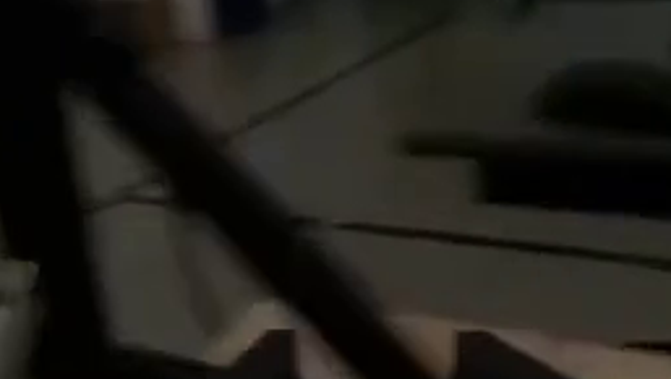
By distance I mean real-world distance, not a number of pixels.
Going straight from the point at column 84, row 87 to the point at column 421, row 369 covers 16.7 centimeters.
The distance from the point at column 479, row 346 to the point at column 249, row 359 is 2.7 centimeters.
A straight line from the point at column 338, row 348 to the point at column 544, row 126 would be 35.4 centimeters long.
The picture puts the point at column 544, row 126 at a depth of 62.1 centimeters.
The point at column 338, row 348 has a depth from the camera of 31.7 centimeters.
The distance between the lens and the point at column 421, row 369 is 31.6 centimeters.
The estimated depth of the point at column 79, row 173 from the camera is 35.0 centimeters.
